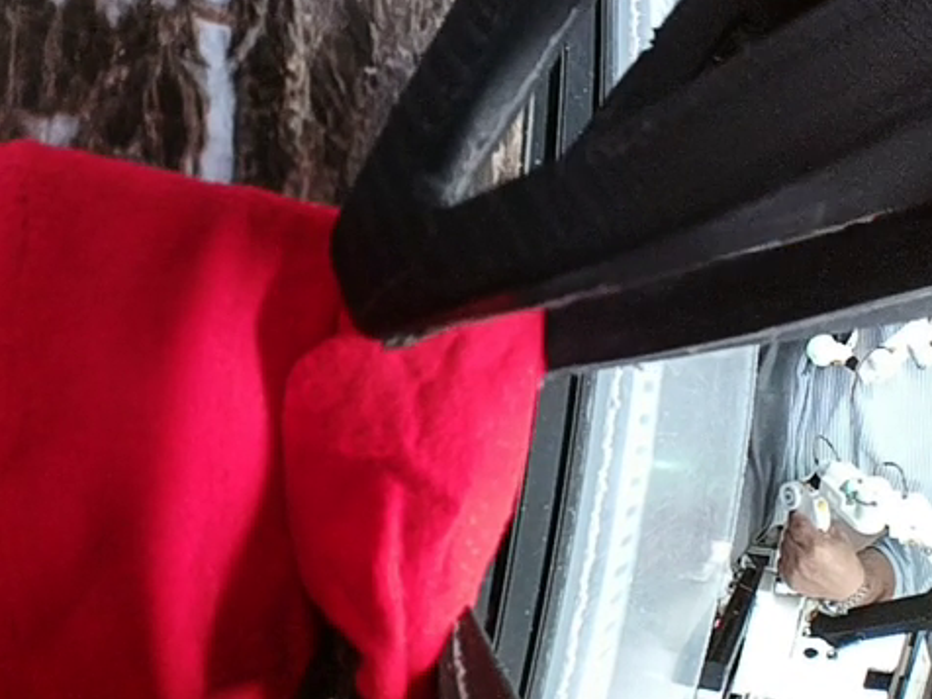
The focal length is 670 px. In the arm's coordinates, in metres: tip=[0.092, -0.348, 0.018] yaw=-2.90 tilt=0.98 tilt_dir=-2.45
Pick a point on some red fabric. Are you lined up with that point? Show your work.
Red fabric: pixel (104, 443)
Where the gripper would land if lowered straight down: (347, 608)
Error right in the image ≈ -0.039 m
Error up in the image ≈ 0.037 m
Image right, in the arm's axes = (cos(yaw), sin(yaw)) = (cos(-2.90), sin(-2.90)) = (-0.971, -0.239)
Image up, in the arm's axes = (-sin(yaw), cos(yaw)) = (0.239, -0.971)
Move = error right · image right + error up · image up = -0.039 · (-0.971, -0.239) + 0.037 · (0.239, -0.971) = (0.047, -0.027) m
New position = tip + move = (0.092, -0.348) + (0.047, -0.027) = (0.139, -0.375) m
Length of the move = √(0.047² + (-0.027)²) = 0.054 m
Lined up (within 0.02 m)? 0.054 ≥ 0.02, so no
